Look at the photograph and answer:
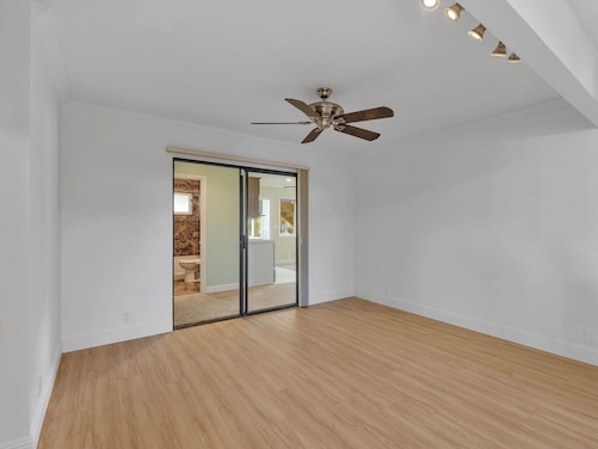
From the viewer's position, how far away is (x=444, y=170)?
398cm

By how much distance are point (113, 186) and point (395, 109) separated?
3.17 metres

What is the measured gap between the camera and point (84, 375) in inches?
109

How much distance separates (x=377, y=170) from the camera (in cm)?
497

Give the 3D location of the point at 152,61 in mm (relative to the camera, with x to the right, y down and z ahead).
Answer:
(-1115, -1253, 2427)

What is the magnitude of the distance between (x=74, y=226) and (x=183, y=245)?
183cm

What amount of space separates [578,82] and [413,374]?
2468 mm

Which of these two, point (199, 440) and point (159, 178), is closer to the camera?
point (199, 440)

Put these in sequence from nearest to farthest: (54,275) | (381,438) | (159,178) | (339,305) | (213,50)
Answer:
(381,438), (213,50), (54,275), (159,178), (339,305)

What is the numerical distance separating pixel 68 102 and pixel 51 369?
8.23 feet

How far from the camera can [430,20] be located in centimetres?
180

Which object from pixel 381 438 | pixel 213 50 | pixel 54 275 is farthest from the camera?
pixel 54 275

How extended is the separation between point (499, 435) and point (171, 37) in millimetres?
3322

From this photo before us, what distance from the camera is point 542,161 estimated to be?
3046 millimetres

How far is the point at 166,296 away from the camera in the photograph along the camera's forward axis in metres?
3.75

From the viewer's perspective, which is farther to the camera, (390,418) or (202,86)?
(202,86)

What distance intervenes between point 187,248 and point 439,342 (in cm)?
381

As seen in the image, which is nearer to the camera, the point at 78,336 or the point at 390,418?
the point at 390,418

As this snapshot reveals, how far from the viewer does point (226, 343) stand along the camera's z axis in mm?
3423

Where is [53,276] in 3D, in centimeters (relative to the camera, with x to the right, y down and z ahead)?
(-204, 43, 272)

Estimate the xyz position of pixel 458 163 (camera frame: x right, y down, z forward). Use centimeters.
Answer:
(206, -79, 382)

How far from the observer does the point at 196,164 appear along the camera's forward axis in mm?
4075

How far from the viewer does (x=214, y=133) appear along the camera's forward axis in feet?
13.4
